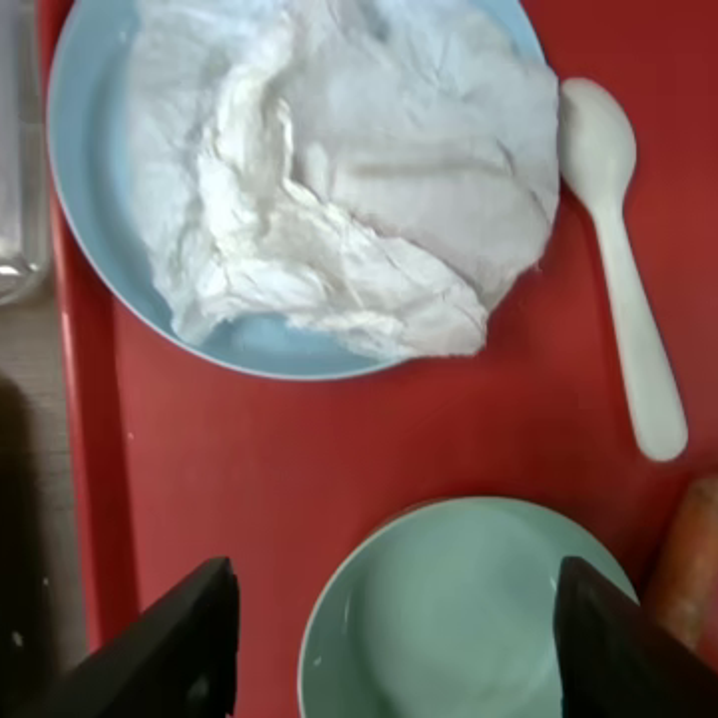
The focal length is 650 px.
[INFO] side shift to align with the pale blue bowl at (256, 346): 5.2 centimeters left
[INFO] fingertip advance needed to reach the pale blue bowl at (256, 346): 14.2 centimeters
